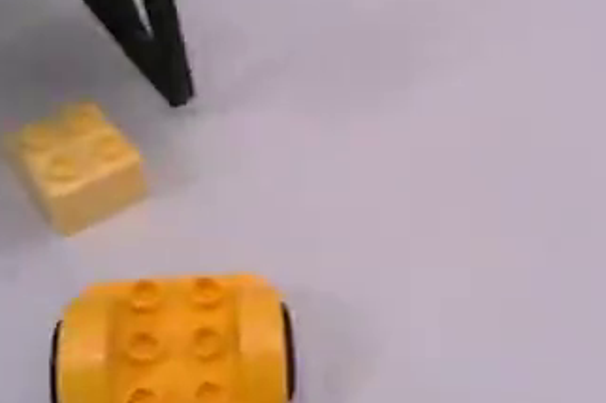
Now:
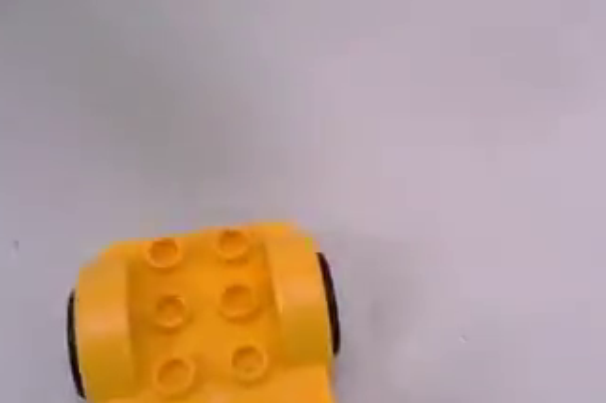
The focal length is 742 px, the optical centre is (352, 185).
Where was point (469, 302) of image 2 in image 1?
[417, 361]
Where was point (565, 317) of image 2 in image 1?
[502, 382]
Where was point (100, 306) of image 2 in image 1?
[82, 337]
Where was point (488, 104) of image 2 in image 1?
[453, 183]
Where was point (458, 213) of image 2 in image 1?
[415, 280]
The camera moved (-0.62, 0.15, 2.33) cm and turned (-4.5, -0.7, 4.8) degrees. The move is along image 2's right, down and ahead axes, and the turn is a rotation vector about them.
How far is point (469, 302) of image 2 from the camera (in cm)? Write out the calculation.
In image 1: (417, 361)
Lens distortion: small
With the camera's turn undone = (417, 361) rotated by (4.5, 0.7, -4.8) degrees = (437, 294)
Parallax in x = 437 - 469 = -32 px
Pixels from centre = 437 - 352 = 85 px
Depth = (focal length × move right - pixels from centre × move ahead) / parallax = (742 × (-0.62) - 85 × 2.33) / (-32) = (-460.04 - 198.05) / (-32) = -658.09 / (-32) = 20.6 cm
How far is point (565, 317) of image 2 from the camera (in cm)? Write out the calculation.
In image 1: (502, 382)
Lens distortion: small
With the camera's turn undone = (502, 382) rotated by (4.5, 0.7, -4.8) degrees = (522, 308)
Parallax in x = 522 - 565 = -43 px
Pixels from centre = 522 - 352 = 170 px
Depth = (focal length × move right - pixels from centre × move ahead) / parallax = (742 × (-0.62) - 170 × 2.33) / (-43) = (-460.04 - 396.1) / (-43) = -856.14 / (-43) = 19.9 cm
